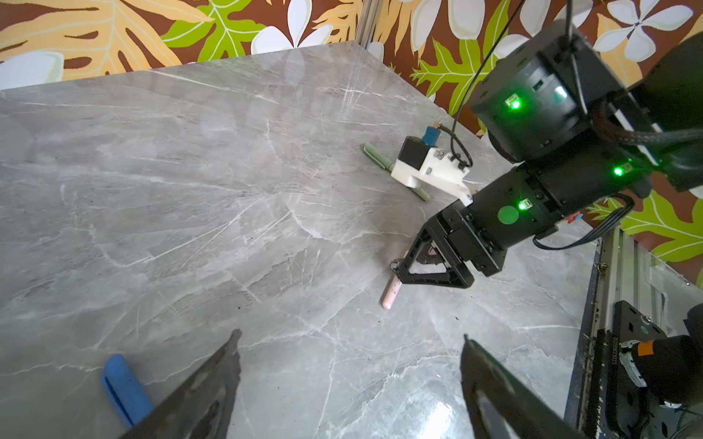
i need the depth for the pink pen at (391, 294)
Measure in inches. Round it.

11in

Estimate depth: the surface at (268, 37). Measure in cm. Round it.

51cm

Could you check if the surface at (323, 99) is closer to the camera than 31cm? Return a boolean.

false

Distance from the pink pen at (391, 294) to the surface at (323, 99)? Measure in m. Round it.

0.37m

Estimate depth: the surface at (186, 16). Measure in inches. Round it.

15in

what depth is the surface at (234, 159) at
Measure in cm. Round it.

34cm

